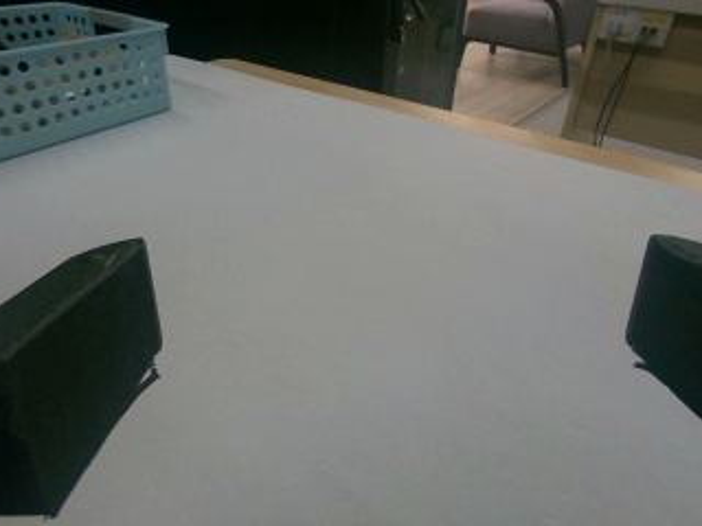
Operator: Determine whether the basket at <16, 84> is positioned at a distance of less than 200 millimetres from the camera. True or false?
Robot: False
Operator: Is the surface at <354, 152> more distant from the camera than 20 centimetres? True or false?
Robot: True
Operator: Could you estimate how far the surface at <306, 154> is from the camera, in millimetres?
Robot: It's roughly 442 millimetres from the lens.
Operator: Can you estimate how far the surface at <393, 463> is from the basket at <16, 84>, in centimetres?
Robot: About 41.8 centimetres apart.
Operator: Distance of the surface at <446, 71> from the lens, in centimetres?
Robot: Its depth is about 210.2 centimetres.
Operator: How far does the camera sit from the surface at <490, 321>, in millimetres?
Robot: It's roughly 264 millimetres from the lens.
